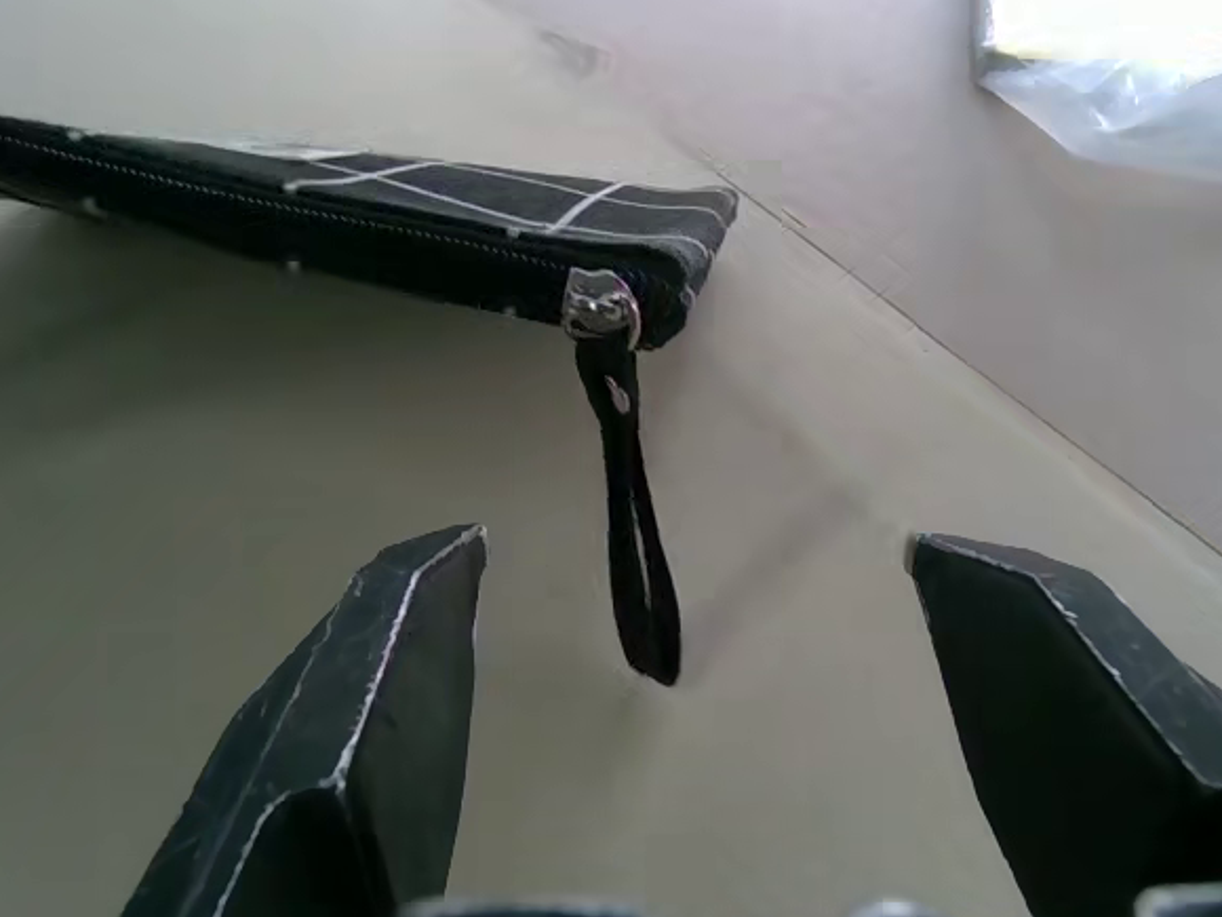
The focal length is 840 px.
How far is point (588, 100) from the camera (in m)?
0.265
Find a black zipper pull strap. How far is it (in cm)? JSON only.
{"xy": [597, 310], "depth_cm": 11.5}
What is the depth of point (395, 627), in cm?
6.9
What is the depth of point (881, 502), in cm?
16.7
